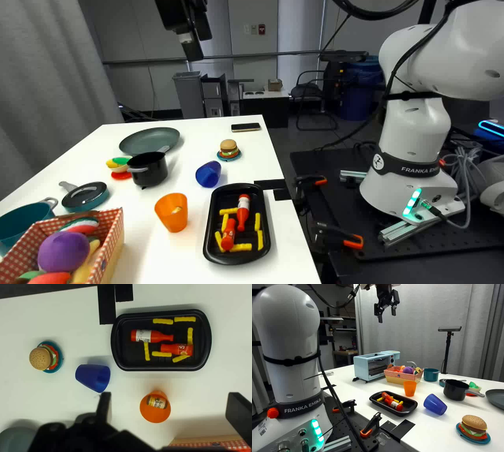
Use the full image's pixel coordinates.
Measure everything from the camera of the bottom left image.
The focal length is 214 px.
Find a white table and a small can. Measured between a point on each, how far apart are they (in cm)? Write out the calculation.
White table: at (246, 309), depth: about 51.6 cm
Small can: at (157, 402), depth: about 55.0 cm
Difference across the image: about 30.9 cm
Depth difference = 55.0 - 51.6 = 3.4 cm
Straight-line distance = sqrt(difference across the image^2 + depth difference^2) = sqrt(30.9^2 + 3.4^2) = 31.1 cm
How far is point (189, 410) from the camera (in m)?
0.600
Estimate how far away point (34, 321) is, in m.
0.661
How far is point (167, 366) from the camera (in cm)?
56.2
